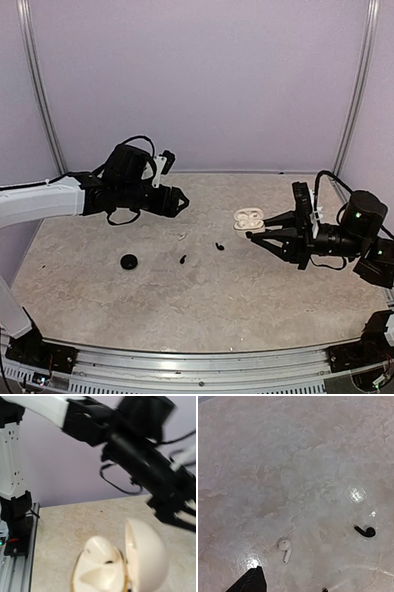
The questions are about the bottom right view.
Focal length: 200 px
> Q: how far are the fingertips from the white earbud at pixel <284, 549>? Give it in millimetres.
185
